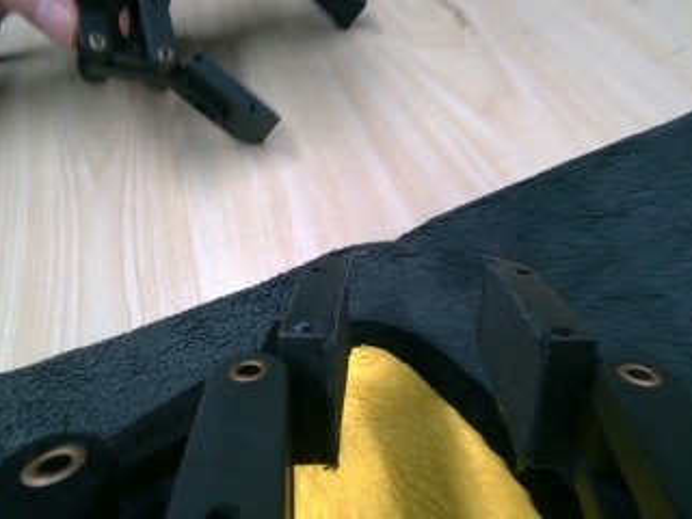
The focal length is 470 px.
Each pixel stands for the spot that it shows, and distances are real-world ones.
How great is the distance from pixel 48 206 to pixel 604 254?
0.226 m

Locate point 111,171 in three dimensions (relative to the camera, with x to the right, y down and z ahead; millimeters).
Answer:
(-108, -40, 221)

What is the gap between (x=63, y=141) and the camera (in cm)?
24.1

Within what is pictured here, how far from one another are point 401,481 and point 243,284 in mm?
89

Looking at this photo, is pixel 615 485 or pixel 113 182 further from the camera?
pixel 113 182

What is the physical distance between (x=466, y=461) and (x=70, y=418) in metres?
0.110

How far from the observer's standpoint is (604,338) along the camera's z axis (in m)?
0.130

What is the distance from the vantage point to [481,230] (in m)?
0.153

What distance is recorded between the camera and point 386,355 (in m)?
0.133

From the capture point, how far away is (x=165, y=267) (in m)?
0.183

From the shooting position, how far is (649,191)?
0.497ft

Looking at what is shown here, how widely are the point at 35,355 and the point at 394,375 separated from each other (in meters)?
0.129

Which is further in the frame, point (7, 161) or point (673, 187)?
point (7, 161)

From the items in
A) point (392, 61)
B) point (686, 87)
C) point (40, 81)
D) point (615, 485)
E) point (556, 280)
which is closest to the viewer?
point (615, 485)

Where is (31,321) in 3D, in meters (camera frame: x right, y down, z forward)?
(-0.116, 0.023, 0.178)

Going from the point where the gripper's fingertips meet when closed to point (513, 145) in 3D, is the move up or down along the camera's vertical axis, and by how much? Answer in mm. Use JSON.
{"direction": "up", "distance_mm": 52}

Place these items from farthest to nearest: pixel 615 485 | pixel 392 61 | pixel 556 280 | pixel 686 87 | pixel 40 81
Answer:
pixel 40 81, pixel 392 61, pixel 686 87, pixel 556 280, pixel 615 485

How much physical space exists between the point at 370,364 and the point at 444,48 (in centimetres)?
17.1

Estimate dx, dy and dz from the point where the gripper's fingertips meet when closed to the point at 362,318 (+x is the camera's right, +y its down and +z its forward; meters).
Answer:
(-0.009, 0.012, 0.033)

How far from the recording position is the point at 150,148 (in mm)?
226

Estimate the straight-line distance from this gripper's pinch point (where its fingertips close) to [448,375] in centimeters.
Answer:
2.8

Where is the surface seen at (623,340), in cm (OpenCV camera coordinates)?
(7.9, 2.3, 12.9)

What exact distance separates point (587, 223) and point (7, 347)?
8.14 inches

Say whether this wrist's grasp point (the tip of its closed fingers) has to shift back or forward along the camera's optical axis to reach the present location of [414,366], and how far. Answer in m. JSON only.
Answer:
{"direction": "forward", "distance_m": 0.019}

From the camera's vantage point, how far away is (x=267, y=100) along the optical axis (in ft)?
0.763

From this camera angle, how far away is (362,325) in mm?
142

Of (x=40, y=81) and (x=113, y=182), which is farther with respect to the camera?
(x=40, y=81)
